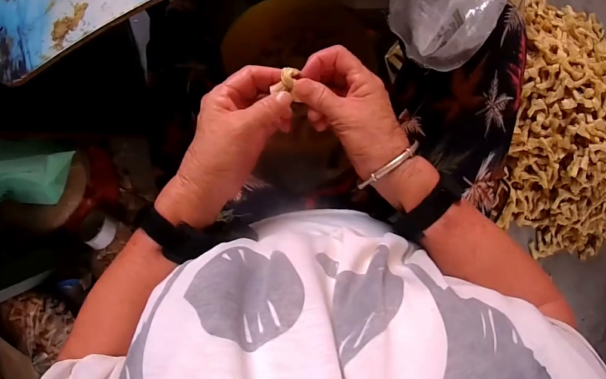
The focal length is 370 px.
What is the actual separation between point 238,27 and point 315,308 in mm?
615

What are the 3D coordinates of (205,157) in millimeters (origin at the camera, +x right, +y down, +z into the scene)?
(-79, -26, 293)

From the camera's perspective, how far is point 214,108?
0.303 metres

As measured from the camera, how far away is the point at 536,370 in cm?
15.8

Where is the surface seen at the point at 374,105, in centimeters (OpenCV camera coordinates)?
(6.2, -7.2, 31.0)

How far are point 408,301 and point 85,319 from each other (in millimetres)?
265

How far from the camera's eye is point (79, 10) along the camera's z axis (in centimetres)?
29.9

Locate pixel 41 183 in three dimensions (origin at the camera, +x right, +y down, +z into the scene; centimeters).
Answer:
(-51.7, -1.5, 59.8)

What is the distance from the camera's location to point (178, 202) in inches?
11.43

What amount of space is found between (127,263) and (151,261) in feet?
0.075

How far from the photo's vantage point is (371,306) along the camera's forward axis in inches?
8.02

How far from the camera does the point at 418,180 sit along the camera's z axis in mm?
304

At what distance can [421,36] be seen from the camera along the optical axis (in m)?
0.322

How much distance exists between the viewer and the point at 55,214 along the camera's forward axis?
667mm

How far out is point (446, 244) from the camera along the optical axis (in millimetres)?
303

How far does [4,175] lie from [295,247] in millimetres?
592

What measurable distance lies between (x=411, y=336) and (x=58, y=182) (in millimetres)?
728

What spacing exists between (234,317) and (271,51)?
23.99 inches
